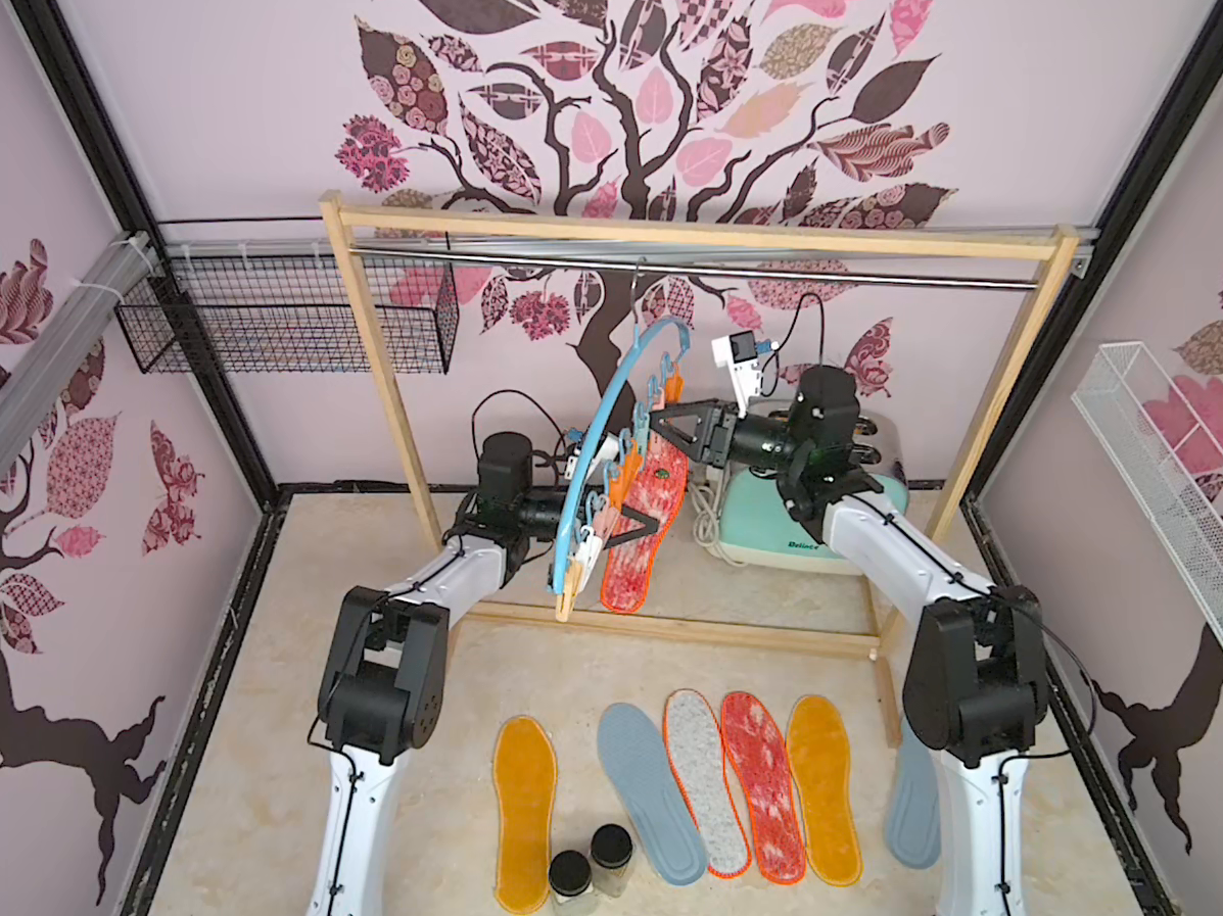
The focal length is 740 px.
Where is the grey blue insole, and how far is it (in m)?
(629, 737), 0.954 m
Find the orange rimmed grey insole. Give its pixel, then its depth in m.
(691, 726), 0.956 m
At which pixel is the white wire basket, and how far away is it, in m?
(1182, 494), 0.846 m
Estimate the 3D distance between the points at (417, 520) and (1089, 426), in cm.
84.1
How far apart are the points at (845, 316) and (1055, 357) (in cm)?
31.0
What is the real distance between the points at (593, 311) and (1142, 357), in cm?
68.7
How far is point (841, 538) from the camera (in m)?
0.73
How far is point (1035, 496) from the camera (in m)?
1.21
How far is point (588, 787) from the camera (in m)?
0.91
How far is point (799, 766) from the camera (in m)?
0.93
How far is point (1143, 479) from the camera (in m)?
0.86
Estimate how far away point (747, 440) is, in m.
0.81
